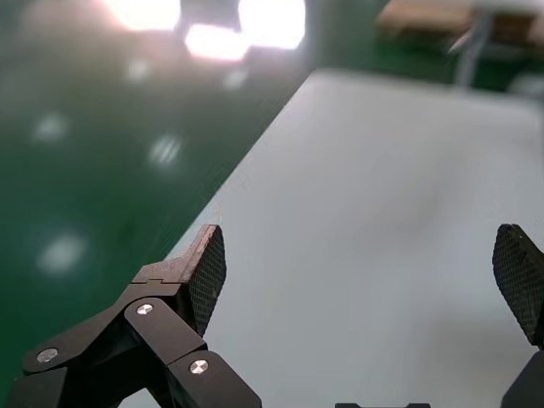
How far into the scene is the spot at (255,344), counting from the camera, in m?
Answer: About 0.543 m.
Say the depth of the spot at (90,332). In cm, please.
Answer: About 10.6 cm.
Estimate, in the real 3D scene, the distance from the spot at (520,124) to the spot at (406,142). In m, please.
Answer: About 0.259 m.
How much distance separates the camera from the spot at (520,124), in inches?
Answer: About 32.4 in.
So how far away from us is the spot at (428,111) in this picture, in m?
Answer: About 0.857 m.
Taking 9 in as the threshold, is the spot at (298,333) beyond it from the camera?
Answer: Yes.
